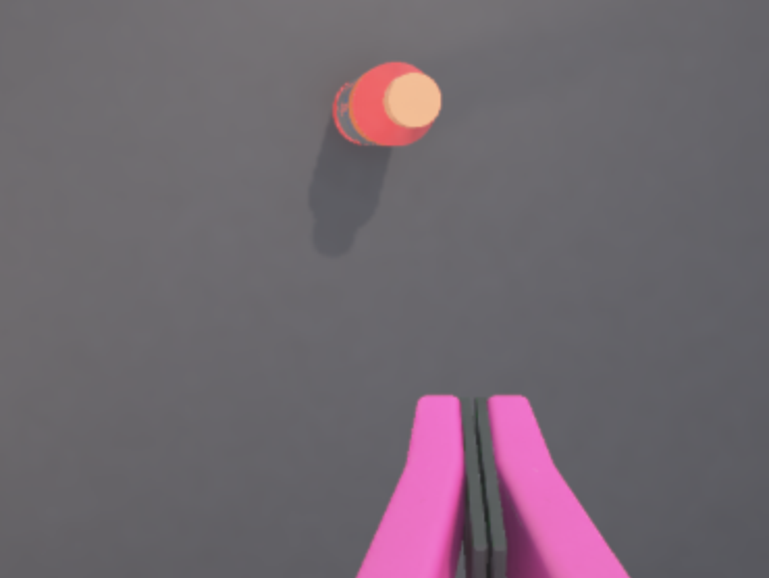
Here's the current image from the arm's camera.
What's the camera's distance to the bottle at pixel x=387, y=107?
A: 251mm
B: 580mm
C: 382mm
D: 881mm

C: 382mm

Before grasping the bottle at pixel x=387, y=107, what lateral and vertical alignment move is needed?
A: left 30mm, then up 9mm
B: right 30mm, then up 9mm

A: left 30mm, then up 9mm

Need the left-right offset of point x=38, y=296 wrt the fingertips.
A: left 272mm
B: right 272mm

A: left 272mm

Align with point x=156, y=279: left or right?
A: left
B: right

A: left

Depth of point x=38, y=296 from the viewer?
A: 952mm
B: 1940mm
C: 3952mm
D: 467mm

D: 467mm

Depth estimate for point x=156, y=279, please.
A: 229mm
B: 486mm
C: 108mm

B: 486mm

